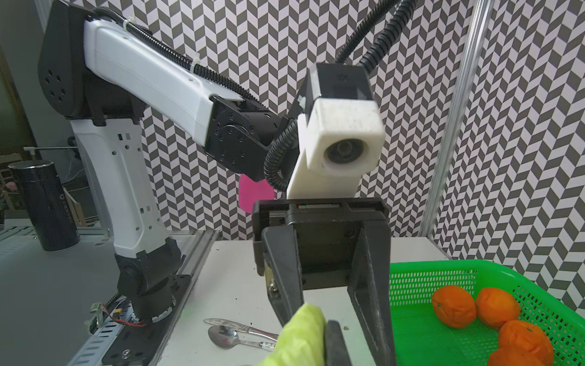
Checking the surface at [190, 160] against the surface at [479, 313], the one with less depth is the surface at [479, 313].
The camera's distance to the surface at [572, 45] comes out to 41.9 centimetres.
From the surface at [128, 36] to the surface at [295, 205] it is 27.8 centimetres.
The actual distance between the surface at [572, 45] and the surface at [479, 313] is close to 51.3 centimetres.
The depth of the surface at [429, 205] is 75.8 centimetres.
